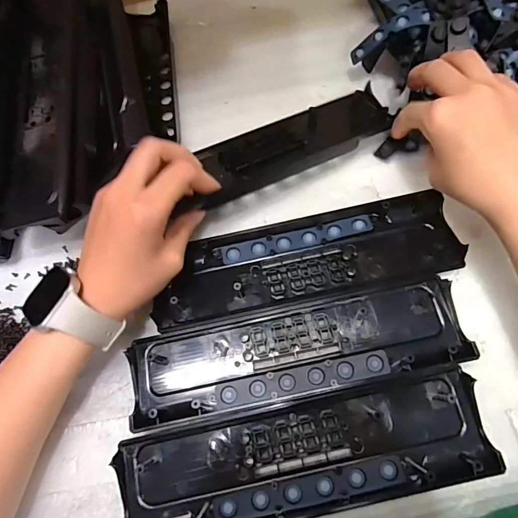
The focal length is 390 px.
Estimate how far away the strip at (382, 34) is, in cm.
35.2
